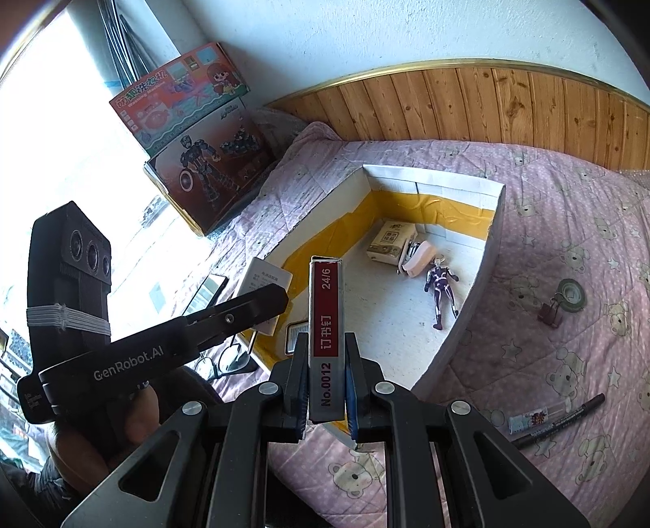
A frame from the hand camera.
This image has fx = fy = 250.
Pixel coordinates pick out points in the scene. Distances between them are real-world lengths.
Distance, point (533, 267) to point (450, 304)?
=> Looks like 14.6 centimeters.
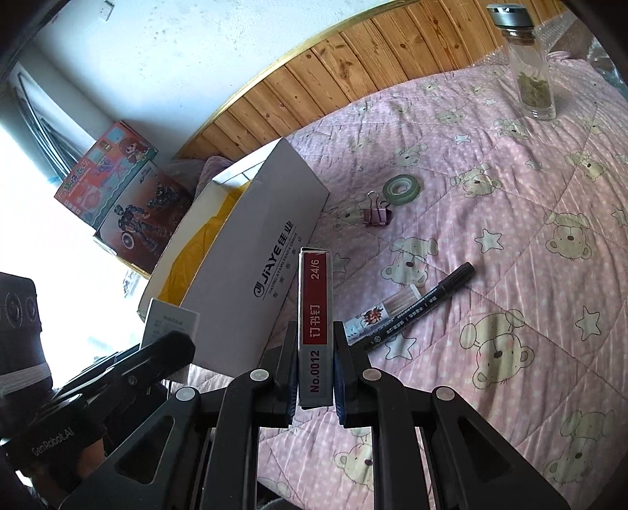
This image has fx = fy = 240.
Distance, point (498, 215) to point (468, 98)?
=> Looks like 30.4 centimeters.
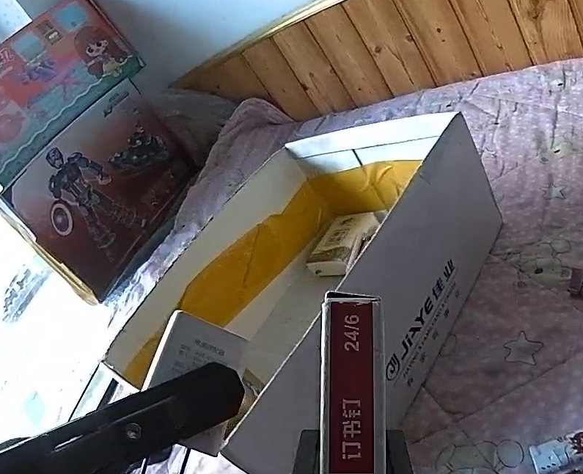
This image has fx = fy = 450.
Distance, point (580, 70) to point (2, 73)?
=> Looks like 110.9 centimeters.
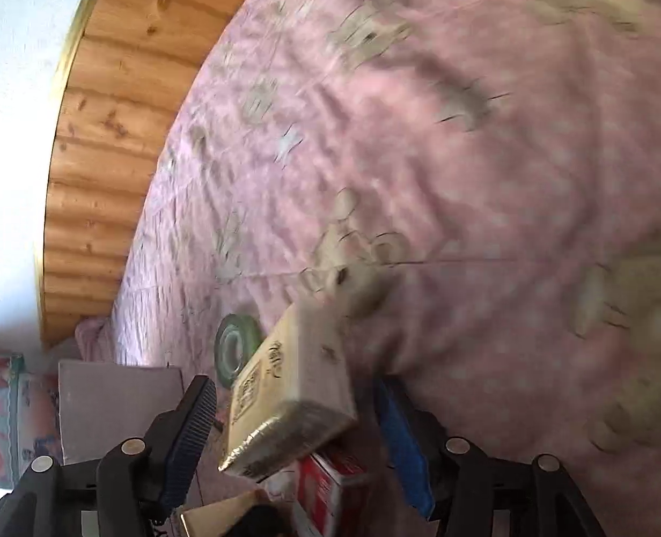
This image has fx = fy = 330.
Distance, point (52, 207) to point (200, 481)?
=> Looks like 57.4 centimeters.
